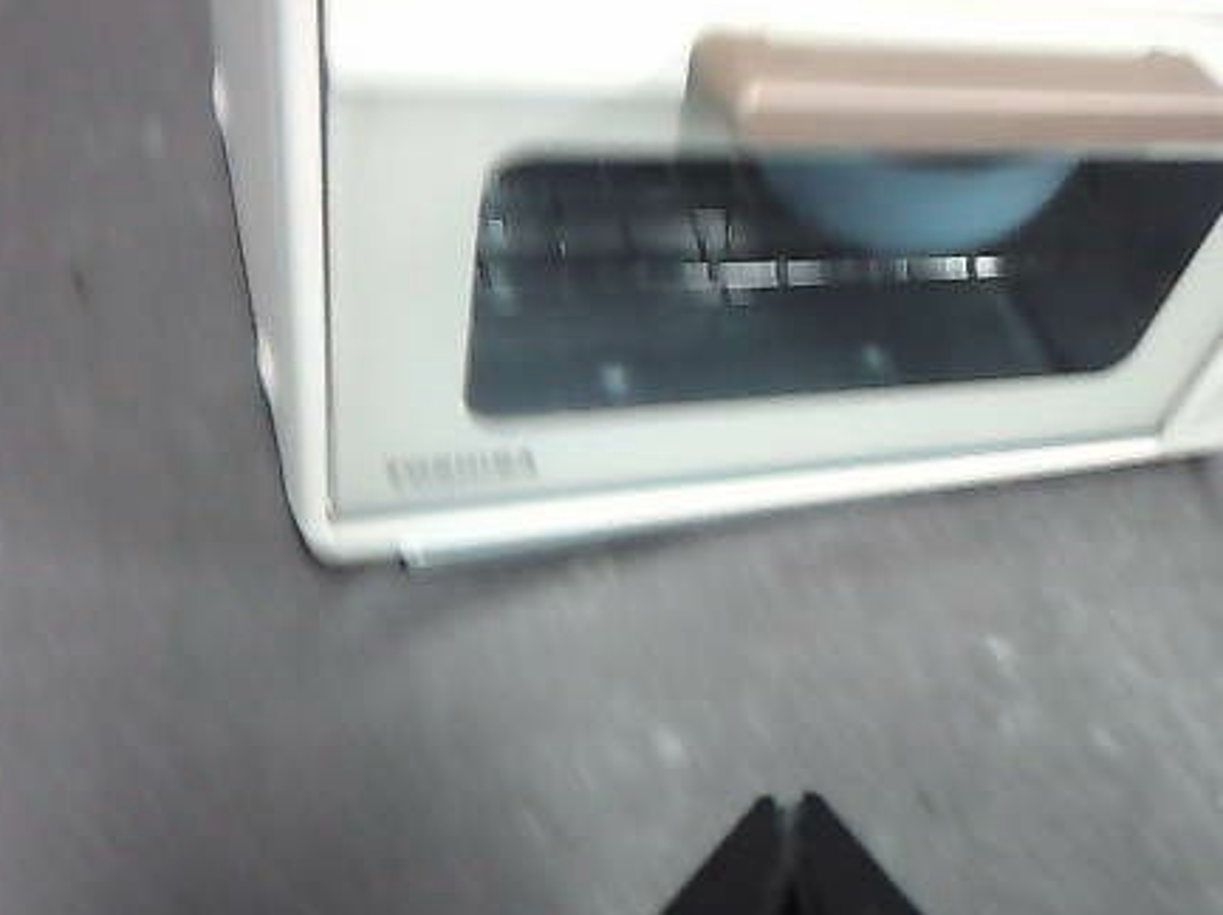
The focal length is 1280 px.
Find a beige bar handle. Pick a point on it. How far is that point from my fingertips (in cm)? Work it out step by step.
Where the fingertips would meet: at (802, 828), depth ≈ 12.3 cm
Beige bar handle: at (786, 94), depth ≈ 26.5 cm
Ahead = object depth − fingertip depth = 26.5 − 12.3 = 14.2 cm
Right of the fingertips ≈ -0.2 cm
Down from the fingertips ≈ -11.8 cm
Total distance = √(ahead² + right² + down²) = √(14.2² + (-0.2)² + (-11.8)²) = 18.5 cm
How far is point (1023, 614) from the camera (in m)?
0.458
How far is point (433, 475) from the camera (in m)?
0.360
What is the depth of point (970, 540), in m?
0.475
